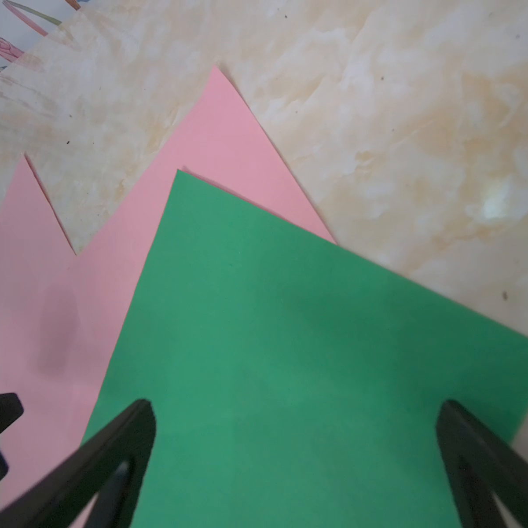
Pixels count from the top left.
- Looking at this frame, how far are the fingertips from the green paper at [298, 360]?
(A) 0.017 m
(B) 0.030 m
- B
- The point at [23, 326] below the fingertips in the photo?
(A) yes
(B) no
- B
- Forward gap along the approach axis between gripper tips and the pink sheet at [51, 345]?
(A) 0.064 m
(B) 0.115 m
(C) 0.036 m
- B
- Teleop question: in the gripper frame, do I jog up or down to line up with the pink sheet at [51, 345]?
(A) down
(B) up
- A
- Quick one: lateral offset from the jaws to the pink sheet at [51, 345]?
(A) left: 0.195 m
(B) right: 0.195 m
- A
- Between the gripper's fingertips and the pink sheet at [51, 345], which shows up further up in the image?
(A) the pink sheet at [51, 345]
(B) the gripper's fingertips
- A
